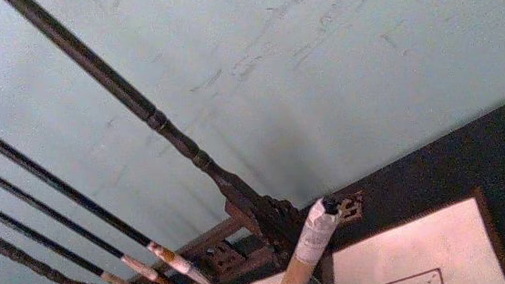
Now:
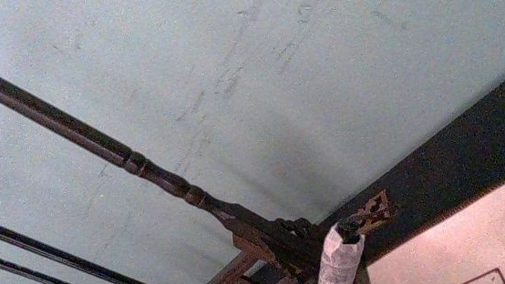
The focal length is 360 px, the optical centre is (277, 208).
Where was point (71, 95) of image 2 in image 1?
[98, 46]
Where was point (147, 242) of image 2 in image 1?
[134, 198]
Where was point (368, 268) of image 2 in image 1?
[334, 254]
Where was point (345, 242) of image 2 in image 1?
[326, 212]
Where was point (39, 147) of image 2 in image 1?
[54, 87]
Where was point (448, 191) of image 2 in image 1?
[413, 201]
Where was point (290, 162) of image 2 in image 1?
[283, 150]
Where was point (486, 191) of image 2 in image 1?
[443, 206]
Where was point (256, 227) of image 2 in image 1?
[248, 197]
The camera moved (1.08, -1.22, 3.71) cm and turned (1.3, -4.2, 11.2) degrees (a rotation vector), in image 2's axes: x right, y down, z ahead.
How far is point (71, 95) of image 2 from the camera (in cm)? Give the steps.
In image 1: (98, 46)
Lens distortion: small
Corrected for the turn = (98, 46) rotated by (-1.3, 4.2, -11.2) degrees = (105, 95)
Shift in x = 105 - 71 = 34 px
Pixels from centre = 105 - 277 = -172 px
Depth = (focal length * move right - pixels from centre * move ahead) / shift = (360 * 1.08 - (-172) * 3.71) / 34 = (388.8 - (-638.12)) / 34 = 1026.92 / 34 = 30.2 cm
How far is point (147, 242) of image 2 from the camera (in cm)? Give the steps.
In image 1: (134, 198)
Lens distortion: small
Corrected for the turn = (134, 198) rotated by (-1.3, 4.2, -11.2) degrees = (165, 231)
Shift in x = 165 - 147 = 18 px
Pixels from centre = 165 - 277 = -112 px
Depth = (focal length * move right - pixels from centre * move ahead) / shift = (360 * 1.08 - (-112) * 3.71) / 18 = (388.8 - (-415.52)) / 18 = 804.32 / 18 = 44.7 cm
